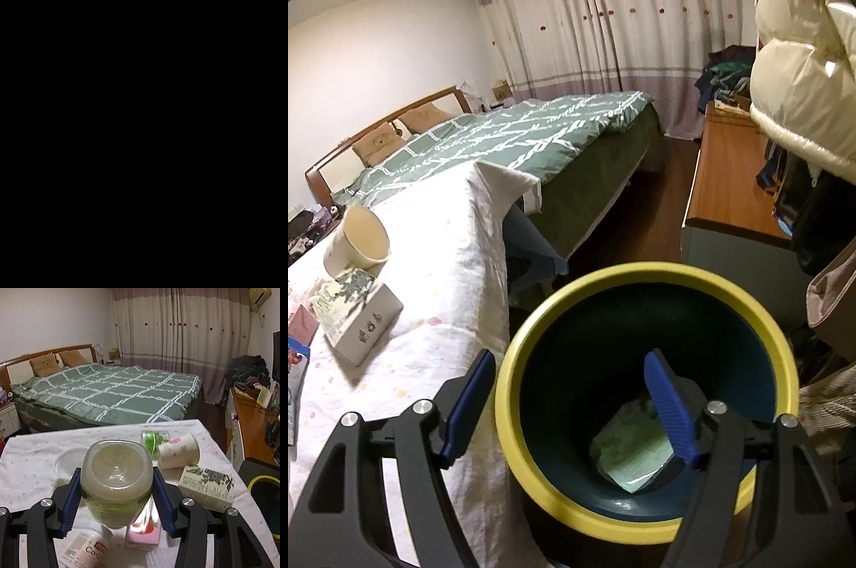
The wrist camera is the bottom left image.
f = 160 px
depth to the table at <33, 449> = 37.0 centimetres
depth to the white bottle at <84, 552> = 14.5 centimetres
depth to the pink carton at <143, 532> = 18.7 centimetres
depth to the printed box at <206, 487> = 26.8 centimetres
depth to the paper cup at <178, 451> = 32.7 centimetres
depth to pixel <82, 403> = 116.6 centimetres
